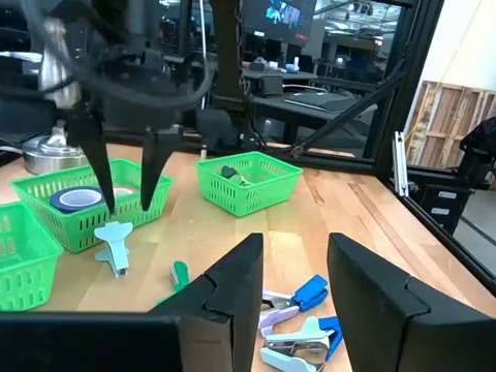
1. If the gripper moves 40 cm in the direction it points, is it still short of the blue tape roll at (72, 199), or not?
Nope
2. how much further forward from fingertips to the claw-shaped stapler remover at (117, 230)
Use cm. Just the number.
24
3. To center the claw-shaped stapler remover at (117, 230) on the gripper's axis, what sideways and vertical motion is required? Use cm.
left 17, down 12
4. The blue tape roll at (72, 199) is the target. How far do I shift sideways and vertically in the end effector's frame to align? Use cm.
left 24, down 9
